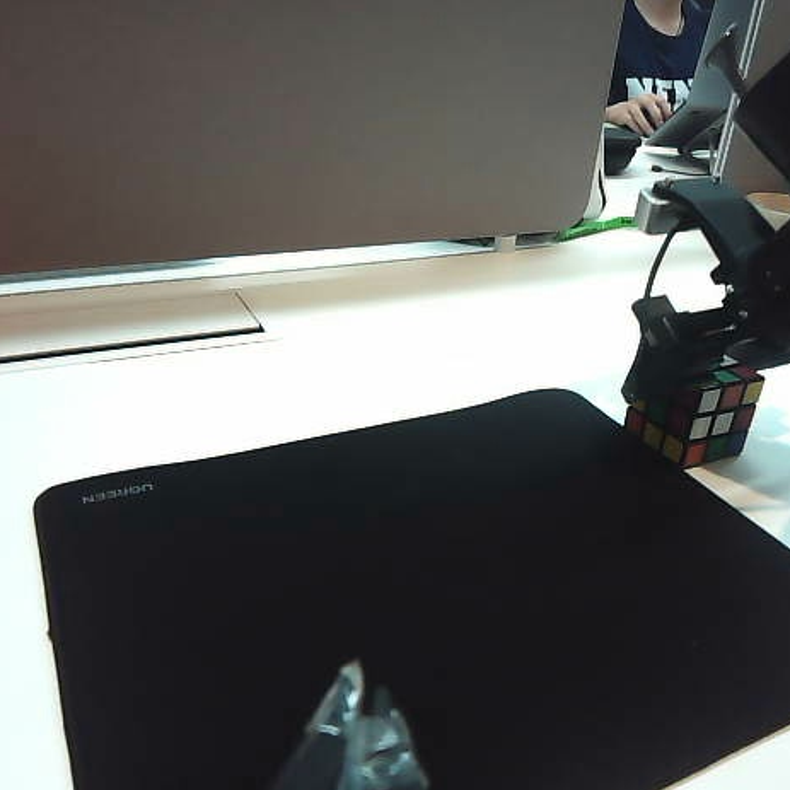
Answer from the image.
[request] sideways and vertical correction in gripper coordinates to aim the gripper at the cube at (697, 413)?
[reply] 6.6 in right, 6.0 in down
